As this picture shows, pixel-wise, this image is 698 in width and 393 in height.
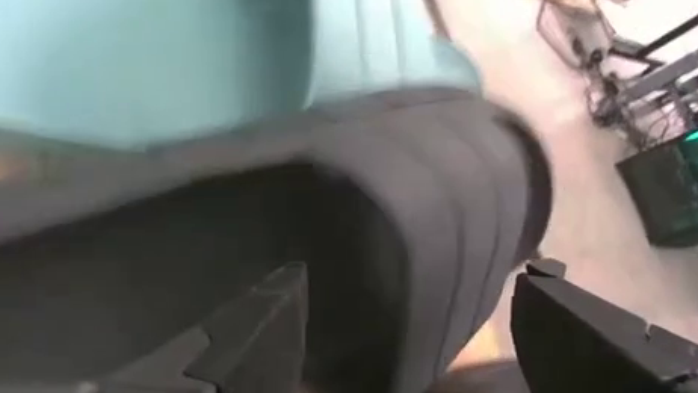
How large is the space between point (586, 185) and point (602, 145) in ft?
1.083

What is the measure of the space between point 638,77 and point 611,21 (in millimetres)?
345

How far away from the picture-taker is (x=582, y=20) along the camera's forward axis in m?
2.691

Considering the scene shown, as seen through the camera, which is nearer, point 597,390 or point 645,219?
point 597,390

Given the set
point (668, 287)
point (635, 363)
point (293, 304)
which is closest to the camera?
point (635, 363)

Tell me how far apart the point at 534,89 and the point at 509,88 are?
0.580ft

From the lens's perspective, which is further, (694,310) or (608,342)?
(694,310)

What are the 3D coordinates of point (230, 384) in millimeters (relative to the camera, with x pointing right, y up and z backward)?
(-15, -23, -61)

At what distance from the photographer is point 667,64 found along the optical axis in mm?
2413

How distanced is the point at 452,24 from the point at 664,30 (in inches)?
60.34

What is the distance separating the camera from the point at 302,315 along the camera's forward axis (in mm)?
97

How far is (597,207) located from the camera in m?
2.180

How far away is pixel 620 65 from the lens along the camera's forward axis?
268.9 cm

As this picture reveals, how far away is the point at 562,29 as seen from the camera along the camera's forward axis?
260.5cm

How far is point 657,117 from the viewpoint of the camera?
8.244 ft

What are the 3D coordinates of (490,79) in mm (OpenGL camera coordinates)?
(609, 505, -2099)

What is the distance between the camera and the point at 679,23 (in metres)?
2.554

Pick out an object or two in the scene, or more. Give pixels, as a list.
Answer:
- black slide (435, 254)
